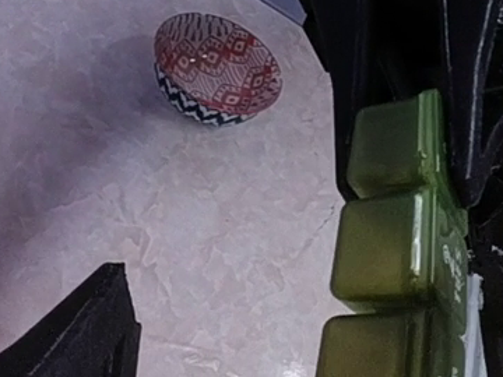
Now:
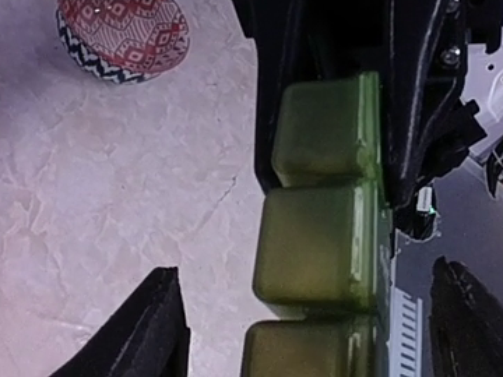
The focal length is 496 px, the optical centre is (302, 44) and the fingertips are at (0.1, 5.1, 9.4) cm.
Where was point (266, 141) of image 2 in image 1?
[342, 159]
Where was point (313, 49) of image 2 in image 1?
[386, 75]
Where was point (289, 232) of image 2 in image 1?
[361, 237]
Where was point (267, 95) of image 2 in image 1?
[343, 119]
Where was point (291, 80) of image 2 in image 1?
[363, 104]
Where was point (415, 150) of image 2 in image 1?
[480, 152]
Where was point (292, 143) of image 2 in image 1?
[364, 159]
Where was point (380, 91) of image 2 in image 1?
[440, 104]
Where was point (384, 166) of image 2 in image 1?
[449, 171]
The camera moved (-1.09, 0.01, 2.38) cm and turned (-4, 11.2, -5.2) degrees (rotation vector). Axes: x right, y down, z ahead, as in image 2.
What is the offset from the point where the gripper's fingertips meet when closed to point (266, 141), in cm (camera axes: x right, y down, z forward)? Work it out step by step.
In image 1: (342, 159)
Lens distortion: small
Corrected for the turn = (342, 159) rotated by (4, -11.2, 5.2) degrees = (236, 122)
Parallax in x = 236 - 266 = -30 px
Pixels from centre = 236 - 302 = -66 px
Depth = (focal length * move right - pixels from centre * move ahead) / parallax = (496 * (-1.09) - (-66) * 2.38) / (-30) = (-540.64 - (-157.08)) / (-30) = -383.56 / (-30) = 12.8 cm
Right of the camera = (x - centre x) * depth / focal length = (266 - 302) * 12.8 / 496 = -0.9 cm
Down from the camera = (y - centre y) * depth / focal length = (141 - 44) * 12.8 / 496 = 2.5 cm
Offset = (right, down, depth) - fingertips = (-0.9, 2.5, 12.8) - (0.1, 5.1, 9.4) = (-1.0, -2.6, 3.4) cm
Between the fingers? no
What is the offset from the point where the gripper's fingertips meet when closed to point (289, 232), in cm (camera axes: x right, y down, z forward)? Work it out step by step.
In image 1: (361, 237)
Lens distortion: noticeable, but triangulation still works here
Corrected for the turn = (361, 237) rotated by (4, -11.2, 5.2) degrees = (248, 198)
Parallax in x = 248 - 289 = -41 px
Pixels from centre = 248 - 302 = -54 px
Depth = (focal length * move right - pixels from centre * move ahead) / parallax = (496 * (-1.09) - (-54) * 2.38) / (-41) = (-540.64 - (-128.52)) / (-41) = -412.12 / (-41) = 10.1 cm
Right of the camera: about -0.3 cm
Down from the camera: about 4.0 cm
Offset = (right, down, depth) - fingertips = (-0.3, 4.0, 10.1) - (0.1, 5.1, 9.4) = (-0.4, -1.1, 0.7) cm
Between the fingers? maybe
